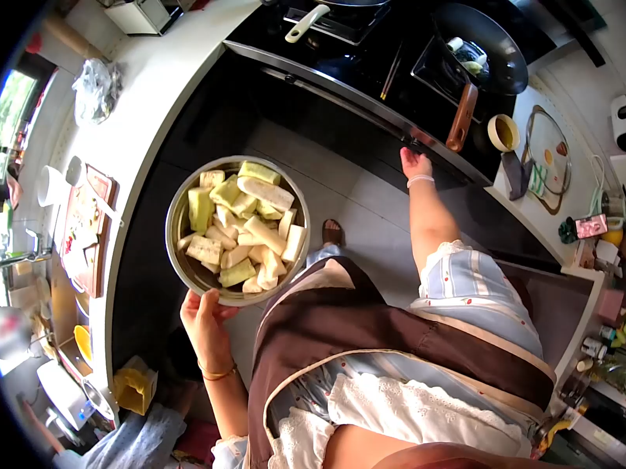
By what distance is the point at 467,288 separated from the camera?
0.212 meters

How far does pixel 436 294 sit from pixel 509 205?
55.6 cm

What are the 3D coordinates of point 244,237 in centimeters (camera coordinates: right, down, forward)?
(-11.1, 0.5, 37.8)

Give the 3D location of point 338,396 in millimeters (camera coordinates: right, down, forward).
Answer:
(21, 163, 202)

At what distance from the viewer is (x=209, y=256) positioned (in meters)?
0.343

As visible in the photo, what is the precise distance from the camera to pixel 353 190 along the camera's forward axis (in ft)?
4.152

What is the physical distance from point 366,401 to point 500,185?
0.677m

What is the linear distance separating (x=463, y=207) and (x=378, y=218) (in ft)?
1.943

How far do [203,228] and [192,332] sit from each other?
16.7cm

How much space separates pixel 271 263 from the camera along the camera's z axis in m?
0.363

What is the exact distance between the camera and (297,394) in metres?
0.229

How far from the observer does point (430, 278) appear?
0.278 meters

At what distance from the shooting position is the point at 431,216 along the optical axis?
376 millimetres

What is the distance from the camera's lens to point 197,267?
39.0cm

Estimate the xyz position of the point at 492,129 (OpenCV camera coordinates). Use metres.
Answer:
(0.479, -0.292, 0.474)

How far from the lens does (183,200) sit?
35.5 cm
